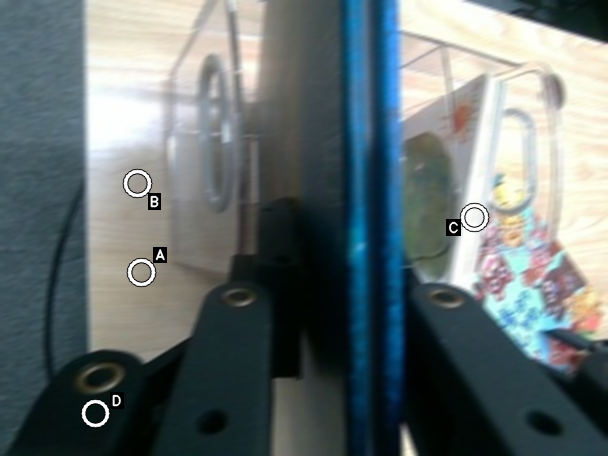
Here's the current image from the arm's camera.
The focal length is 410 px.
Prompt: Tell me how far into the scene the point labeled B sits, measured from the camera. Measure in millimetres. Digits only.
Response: 302

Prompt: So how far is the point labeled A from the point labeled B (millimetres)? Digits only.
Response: 67

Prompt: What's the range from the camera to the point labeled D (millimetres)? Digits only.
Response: 51

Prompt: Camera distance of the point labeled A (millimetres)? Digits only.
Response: 302

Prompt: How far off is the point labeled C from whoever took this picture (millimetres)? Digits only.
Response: 280

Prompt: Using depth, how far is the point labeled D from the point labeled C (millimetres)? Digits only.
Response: 269

